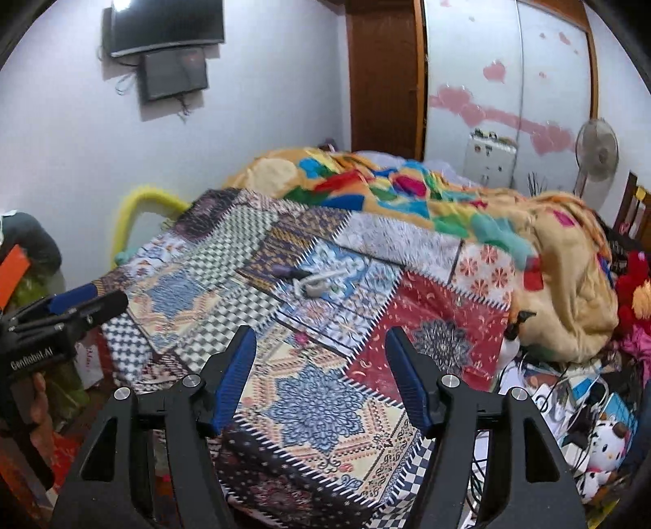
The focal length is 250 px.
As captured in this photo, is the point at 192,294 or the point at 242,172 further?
the point at 242,172

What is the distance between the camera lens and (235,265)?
1.854ft

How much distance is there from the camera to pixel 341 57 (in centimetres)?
203.5

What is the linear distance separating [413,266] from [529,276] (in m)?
0.292

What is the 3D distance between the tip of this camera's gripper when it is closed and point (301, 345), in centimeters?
27.2

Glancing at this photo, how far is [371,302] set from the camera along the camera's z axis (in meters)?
0.446

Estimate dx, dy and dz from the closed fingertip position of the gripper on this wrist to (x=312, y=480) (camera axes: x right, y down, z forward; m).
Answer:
(-0.008, 0.218, 0.095)

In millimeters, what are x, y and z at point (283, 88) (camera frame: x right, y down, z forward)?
(-280, -1453, 1629)

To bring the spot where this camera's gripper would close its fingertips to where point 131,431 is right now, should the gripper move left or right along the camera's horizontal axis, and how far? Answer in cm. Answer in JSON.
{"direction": "left", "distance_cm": 5.6}

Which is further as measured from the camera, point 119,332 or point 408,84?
point 408,84

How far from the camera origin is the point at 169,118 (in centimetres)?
101.1

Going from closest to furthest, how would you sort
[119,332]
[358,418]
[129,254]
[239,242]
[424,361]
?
1. [424,361]
2. [358,418]
3. [119,332]
4. [239,242]
5. [129,254]

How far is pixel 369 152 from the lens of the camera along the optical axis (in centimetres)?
114.5

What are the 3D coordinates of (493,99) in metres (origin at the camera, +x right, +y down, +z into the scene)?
(1.309, -1.269, 1.199)

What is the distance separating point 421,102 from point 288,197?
164.2cm

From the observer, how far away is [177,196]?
4.132 ft

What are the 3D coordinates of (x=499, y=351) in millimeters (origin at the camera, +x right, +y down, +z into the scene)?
(300, 136, 318)

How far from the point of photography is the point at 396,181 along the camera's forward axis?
2.863 ft

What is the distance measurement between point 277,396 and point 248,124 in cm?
174.4

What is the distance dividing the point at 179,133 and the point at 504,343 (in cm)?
161.6

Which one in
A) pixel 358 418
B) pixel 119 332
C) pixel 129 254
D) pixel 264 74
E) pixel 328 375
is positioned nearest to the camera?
pixel 358 418

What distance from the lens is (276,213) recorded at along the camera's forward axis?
0.642 metres

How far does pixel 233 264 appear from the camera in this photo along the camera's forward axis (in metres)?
0.566

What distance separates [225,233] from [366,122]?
97.34 inches

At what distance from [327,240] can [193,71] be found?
1279 millimetres

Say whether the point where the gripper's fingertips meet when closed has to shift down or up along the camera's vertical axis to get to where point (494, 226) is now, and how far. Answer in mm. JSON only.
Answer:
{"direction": "up", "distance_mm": 129}
